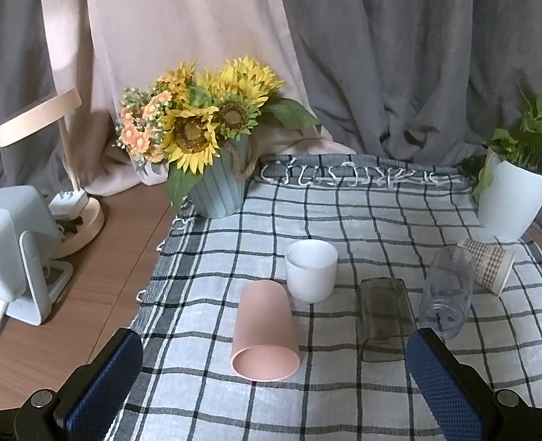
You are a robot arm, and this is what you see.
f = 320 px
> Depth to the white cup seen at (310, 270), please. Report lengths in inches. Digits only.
14.9
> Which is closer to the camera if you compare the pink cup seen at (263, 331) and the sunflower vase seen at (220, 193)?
pink cup
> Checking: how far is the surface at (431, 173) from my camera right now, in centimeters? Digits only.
62.5
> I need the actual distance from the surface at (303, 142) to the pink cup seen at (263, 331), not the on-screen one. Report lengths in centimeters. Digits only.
46.5
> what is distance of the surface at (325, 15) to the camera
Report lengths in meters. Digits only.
0.462
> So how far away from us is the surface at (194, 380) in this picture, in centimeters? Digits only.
33.5
